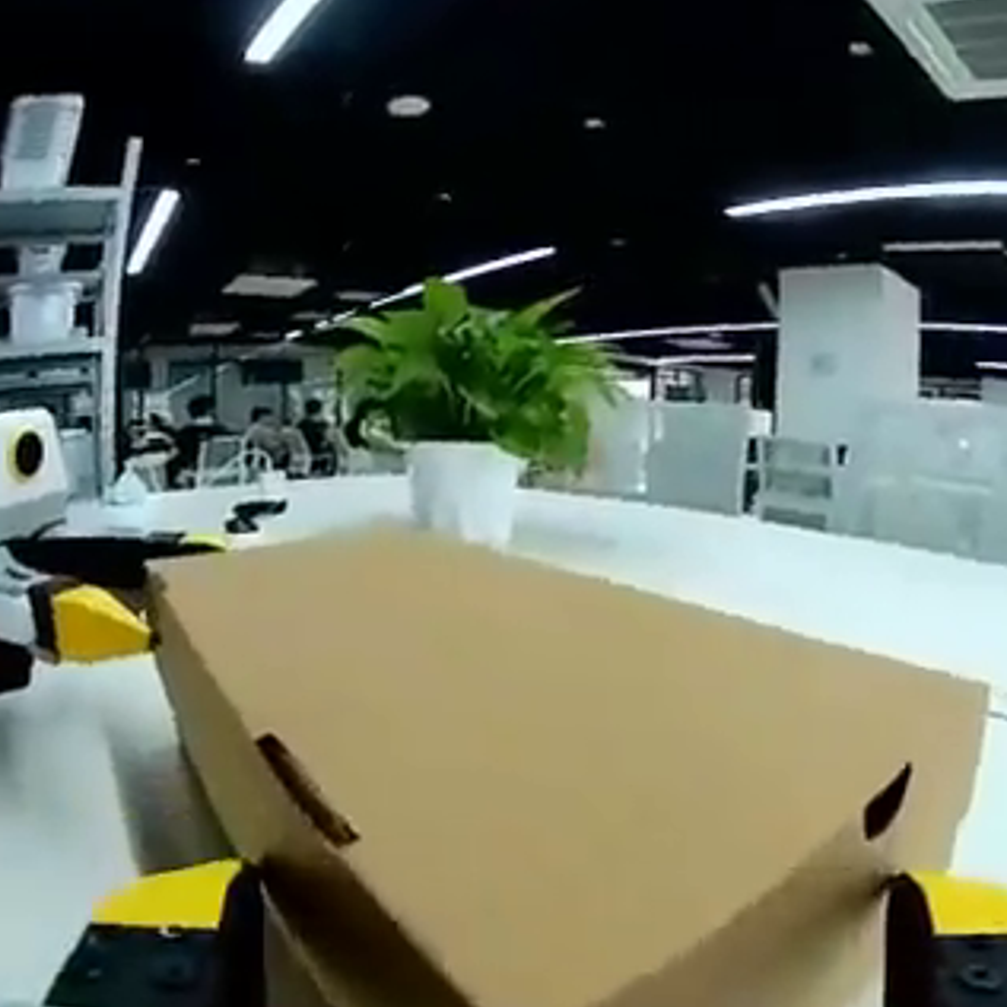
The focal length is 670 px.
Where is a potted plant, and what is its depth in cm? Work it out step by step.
Pixel: (481, 389)
Endpoints: (404, 443), (593, 346)
Span in the image = √((593 - 404)² + (443 - 346)²) = 212 px
Real span ≈ 26.7 cm
Depth = focal length × real span / span in the image = 670 × 26.7 / 212 = 84.4 cm
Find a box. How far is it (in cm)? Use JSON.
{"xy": [579, 827], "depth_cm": 9.3}
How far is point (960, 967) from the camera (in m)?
0.067
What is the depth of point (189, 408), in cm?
535.8
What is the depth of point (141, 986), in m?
0.062
